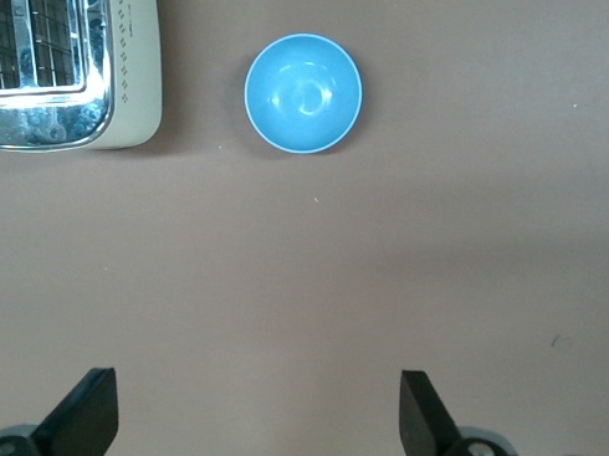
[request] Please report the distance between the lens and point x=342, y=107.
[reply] Its depth is about 58 cm.
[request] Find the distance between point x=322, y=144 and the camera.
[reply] Approximately 57 cm.
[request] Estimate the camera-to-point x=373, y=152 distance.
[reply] I'd estimate 62 cm.
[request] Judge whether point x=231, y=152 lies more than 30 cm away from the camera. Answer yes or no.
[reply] Yes.
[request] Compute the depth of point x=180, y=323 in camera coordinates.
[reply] Roughly 66 cm from the viewpoint.
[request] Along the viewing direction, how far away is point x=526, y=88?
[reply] Maybe 60 cm.
